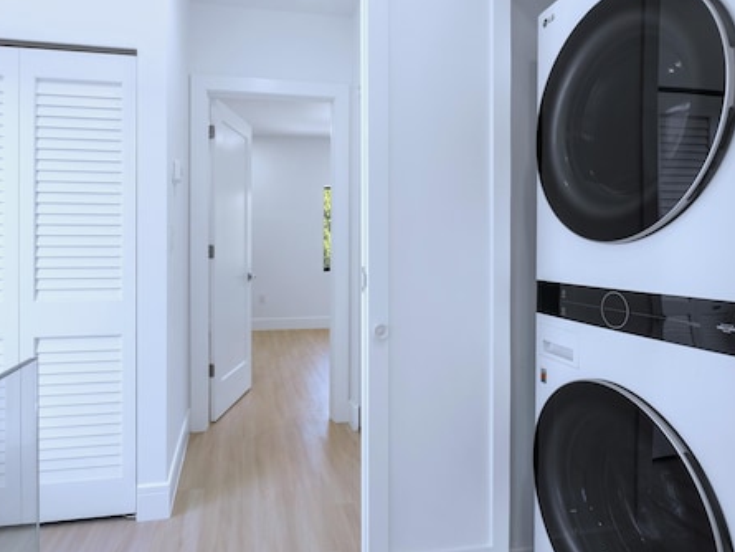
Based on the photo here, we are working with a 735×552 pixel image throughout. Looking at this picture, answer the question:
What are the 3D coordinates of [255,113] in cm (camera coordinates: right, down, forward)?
(-127, -182, 548)

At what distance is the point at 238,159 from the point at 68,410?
2.24m

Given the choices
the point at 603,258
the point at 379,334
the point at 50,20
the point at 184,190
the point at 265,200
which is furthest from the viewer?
the point at 265,200

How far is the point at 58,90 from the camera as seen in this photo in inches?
76.6

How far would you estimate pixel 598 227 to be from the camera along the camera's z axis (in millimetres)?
1163

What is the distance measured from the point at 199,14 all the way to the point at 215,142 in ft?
2.46

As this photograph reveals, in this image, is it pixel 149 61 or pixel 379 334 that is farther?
pixel 149 61

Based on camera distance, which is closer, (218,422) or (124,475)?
(124,475)

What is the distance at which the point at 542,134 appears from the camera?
4.56ft

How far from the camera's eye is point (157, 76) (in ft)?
6.66

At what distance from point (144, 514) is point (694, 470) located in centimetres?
201

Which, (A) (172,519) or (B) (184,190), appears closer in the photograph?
(A) (172,519)

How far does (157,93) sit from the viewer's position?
6.67ft

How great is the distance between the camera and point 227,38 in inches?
118

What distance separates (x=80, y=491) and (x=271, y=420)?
1425 mm

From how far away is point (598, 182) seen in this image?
3.84ft

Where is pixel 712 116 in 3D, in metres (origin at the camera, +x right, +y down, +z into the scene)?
(0.60, -0.28, 0.89)

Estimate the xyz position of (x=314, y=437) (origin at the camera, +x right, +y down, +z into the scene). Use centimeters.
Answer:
(-33, 101, 302)

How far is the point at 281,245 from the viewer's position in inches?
271

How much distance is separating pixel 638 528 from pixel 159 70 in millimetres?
2233

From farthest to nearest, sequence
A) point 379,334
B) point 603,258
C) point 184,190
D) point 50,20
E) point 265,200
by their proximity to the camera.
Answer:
point 265,200, point 184,190, point 50,20, point 379,334, point 603,258

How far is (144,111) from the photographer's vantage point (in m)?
2.03

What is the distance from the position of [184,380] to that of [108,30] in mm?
1800
